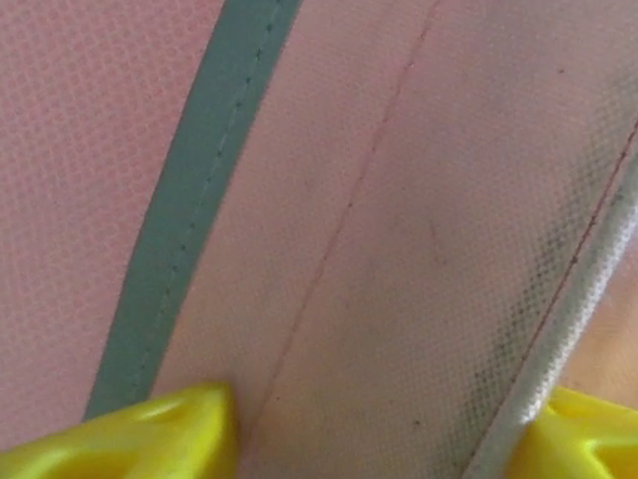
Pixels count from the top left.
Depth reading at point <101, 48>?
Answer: 9.2 centimeters
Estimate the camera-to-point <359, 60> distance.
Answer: 7.9 centimeters
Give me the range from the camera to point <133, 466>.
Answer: 7.1 centimeters
